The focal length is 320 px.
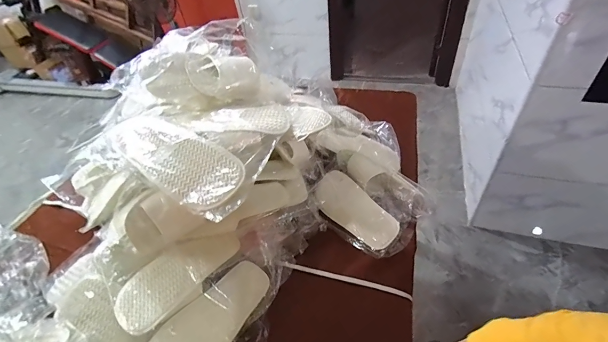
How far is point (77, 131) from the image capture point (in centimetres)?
233.6

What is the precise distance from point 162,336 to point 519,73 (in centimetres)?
132.7

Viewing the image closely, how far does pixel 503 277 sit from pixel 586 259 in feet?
1.243

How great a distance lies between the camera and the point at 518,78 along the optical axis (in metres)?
1.142

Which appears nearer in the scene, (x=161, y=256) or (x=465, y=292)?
(x=161, y=256)

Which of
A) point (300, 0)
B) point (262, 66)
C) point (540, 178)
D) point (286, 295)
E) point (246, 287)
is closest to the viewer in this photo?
point (246, 287)

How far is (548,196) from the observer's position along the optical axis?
4.383 ft

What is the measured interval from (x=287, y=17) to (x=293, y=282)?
7.122 feet

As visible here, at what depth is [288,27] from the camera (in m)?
2.401

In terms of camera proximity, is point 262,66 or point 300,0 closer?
point 300,0

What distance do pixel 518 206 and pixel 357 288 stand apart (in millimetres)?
1159

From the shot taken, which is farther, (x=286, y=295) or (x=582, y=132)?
(x=582, y=132)

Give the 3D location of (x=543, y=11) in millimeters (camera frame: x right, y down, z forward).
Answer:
(770, -514, 1015)

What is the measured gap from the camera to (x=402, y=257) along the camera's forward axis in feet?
2.150

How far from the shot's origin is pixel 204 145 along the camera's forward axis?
527 mm

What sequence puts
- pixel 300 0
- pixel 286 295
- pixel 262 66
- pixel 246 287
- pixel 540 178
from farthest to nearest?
pixel 262 66 > pixel 300 0 > pixel 540 178 > pixel 286 295 > pixel 246 287

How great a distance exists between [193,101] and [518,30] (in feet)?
4.153

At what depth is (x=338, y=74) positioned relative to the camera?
2.571 meters

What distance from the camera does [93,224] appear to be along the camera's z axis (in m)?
0.633

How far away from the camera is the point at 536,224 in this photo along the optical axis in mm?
1428

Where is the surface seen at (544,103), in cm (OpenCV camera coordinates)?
(81.2, -23.0, 106.6)

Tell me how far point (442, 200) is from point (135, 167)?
5.161 ft

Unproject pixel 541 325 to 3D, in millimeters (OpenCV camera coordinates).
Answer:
(249, 162, 331)
